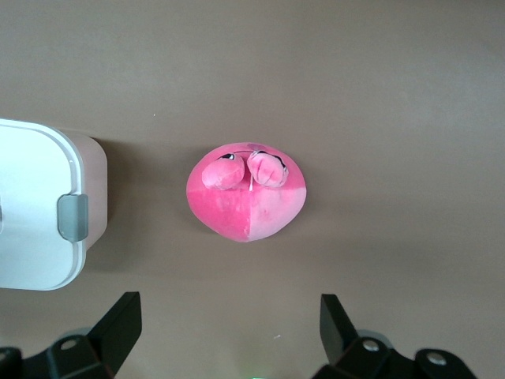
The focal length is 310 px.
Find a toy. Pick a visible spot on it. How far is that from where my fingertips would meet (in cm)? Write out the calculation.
Where the fingertips would meet: at (234, 301), depth ≈ 16.4 cm
Toy: at (246, 195), depth ≈ 41.5 cm
Ahead = object depth − fingertip depth = 41.5 − 16.4 = 25.1 cm
Right of the fingertips ≈ 0.0 cm
Down from the fingertips ≈ -5.3 cm
Distance = √(ahead² + right² + down²) = √(25.1² + 0.0² + (-5.3)²) = 25.7 cm
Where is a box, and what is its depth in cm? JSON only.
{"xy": [46, 213], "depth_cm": 40.6}
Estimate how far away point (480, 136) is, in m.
0.546
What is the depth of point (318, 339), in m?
0.632
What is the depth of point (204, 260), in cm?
59.2
